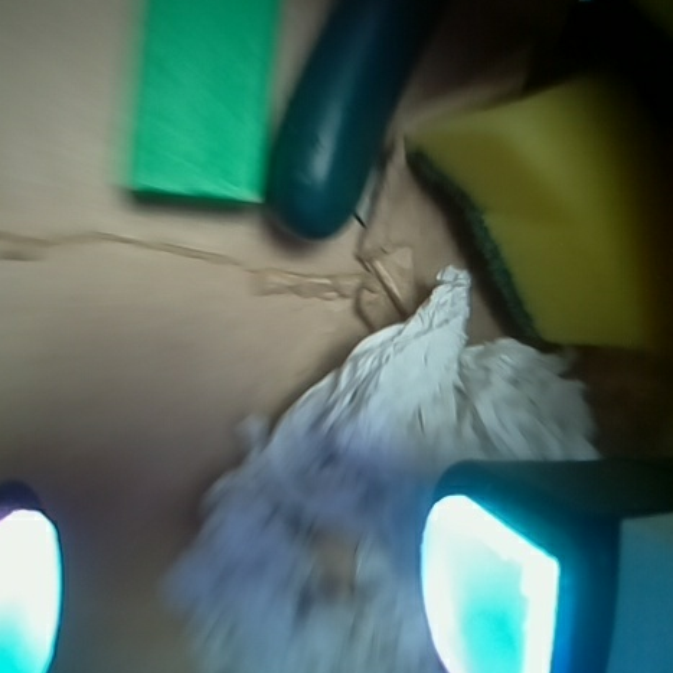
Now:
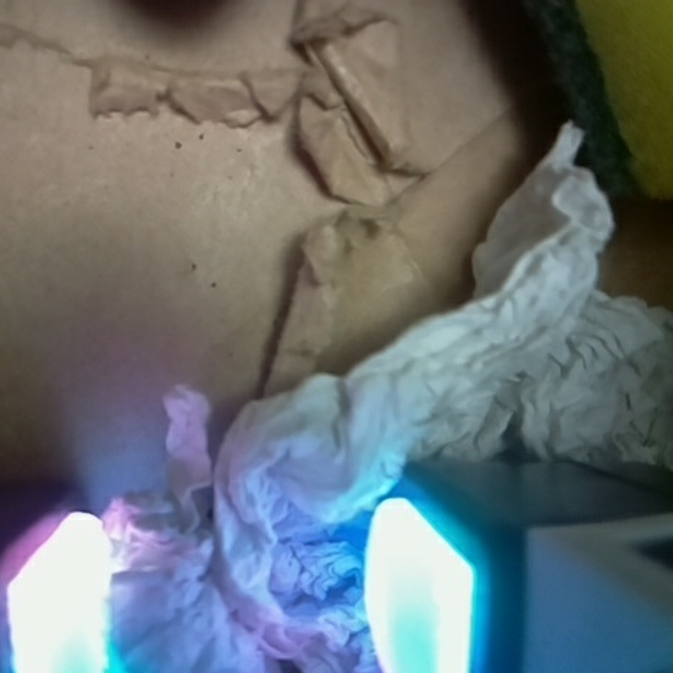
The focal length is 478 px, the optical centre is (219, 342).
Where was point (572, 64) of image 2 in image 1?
[504, 276]
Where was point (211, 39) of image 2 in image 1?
[315, 258]
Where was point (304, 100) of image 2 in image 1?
[364, 290]
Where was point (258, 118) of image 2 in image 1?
[338, 296]
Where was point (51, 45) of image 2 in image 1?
[237, 262]
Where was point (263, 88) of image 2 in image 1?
[342, 284]
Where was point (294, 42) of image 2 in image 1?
[358, 258]
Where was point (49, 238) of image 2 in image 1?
[231, 355]
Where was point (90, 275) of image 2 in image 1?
[250, 373]
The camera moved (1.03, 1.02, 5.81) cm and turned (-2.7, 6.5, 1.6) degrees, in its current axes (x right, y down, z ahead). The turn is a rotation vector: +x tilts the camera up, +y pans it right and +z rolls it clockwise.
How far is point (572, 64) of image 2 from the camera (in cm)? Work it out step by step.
Match in image 1: (504, 276)
Lens distortion: too large to triangulate
Estimated depth ≈ 4.9 cm
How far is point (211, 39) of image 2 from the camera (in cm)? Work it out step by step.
Match in image 1: (315, 258)
Lens distortion: too large to triangulate
Estimated depth ≈ 5.5 cm
